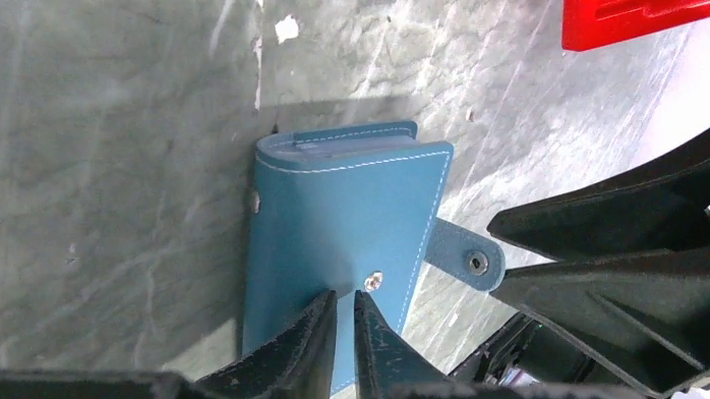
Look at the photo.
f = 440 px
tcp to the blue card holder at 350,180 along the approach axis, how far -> Looks like 14 mm.
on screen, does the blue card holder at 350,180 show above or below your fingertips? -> In the 2D image, the blue card holder at 350,180 is above the fingertips.
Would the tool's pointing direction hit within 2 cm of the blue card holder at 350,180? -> no
